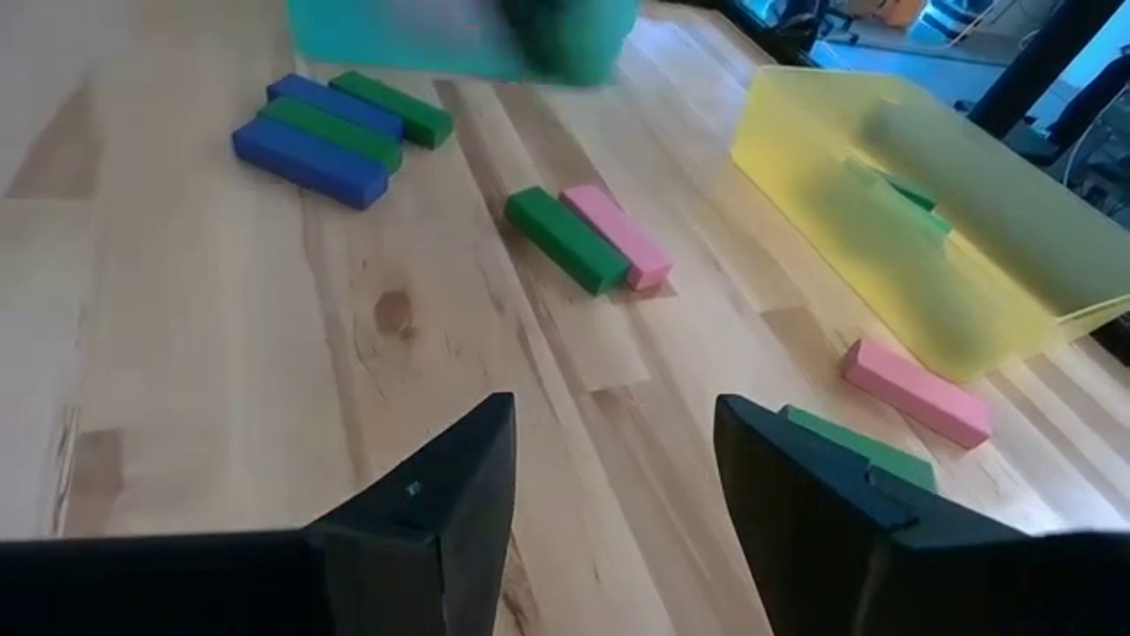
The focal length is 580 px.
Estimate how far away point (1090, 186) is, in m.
2.743
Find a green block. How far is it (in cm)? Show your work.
Position in the image: (539, 214)
Endpoints: (515, 193), (617, 284)
Apparent span = √((617 − 515)² + (284 − 193)²) = 137 px
Physical span ≈ 7.8 cm
Depth = focal length × physical span / apparent span = 580 × 7.8 / 137 = 33.0 cm
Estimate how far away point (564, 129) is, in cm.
41.3
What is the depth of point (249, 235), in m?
0.268
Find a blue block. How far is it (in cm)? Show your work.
Position in the image: (285, 151)
Endpoints: (236, 132), (383, 192)
Apparent span = √((383 − 236)² + (192 − 132)²) = 159 px
Physical span ≈ 7.9 cm
Depth = focal length × physical span / apparent span = 580 × 7.9 / 159 = 28.8 cm
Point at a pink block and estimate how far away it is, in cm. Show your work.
Position in the image: (880, 371)
Endpoints: (907, 413), (929, 373)
Apparent span = √((929 − 907)² + (413 − 373)²) = 46 px
Physical span ≈ 2.5 cm
Depth = focal length × physical span / apparent span = 580 × 2.5 / 46 = 31.5 cm
